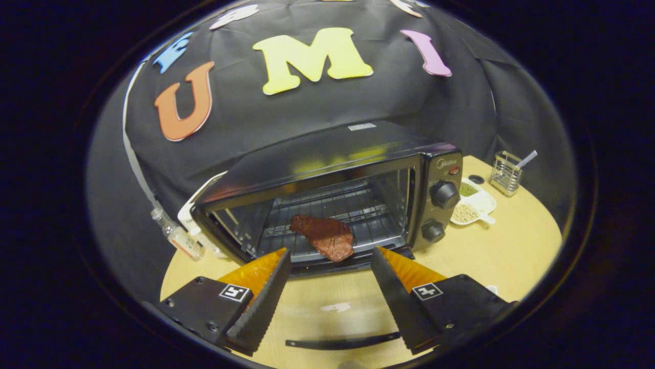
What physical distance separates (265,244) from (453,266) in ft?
1.08

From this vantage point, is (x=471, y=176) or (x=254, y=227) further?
(x=471, y=176)

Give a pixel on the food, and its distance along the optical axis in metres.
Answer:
(325, 237), 0.231 metres

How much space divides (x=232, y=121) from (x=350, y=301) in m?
0.60

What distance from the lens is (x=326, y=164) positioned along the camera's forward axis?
0.533ft

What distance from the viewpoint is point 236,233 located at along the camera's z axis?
7.88 inches

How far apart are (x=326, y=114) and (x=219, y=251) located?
1.658ft

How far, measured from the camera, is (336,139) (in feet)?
0.85

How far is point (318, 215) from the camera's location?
313 mm

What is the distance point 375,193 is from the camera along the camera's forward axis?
1.092 feet

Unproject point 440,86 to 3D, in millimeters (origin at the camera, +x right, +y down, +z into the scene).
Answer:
(430, -453, 415)

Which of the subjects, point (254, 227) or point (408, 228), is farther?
point (254, 227)

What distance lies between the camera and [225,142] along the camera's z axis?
0.44 meters

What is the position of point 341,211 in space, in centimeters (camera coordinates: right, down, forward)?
(1.8, 5.4, 31.2)

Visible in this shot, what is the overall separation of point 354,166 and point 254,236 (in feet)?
0.71

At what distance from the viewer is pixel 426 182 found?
0.15 metres

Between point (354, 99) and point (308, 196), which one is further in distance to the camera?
point (354, 99)

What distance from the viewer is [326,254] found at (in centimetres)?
21.0

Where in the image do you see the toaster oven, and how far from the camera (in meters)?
[332,200], 0.351 meters

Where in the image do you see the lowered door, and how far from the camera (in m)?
(337, 307), 0.176 m
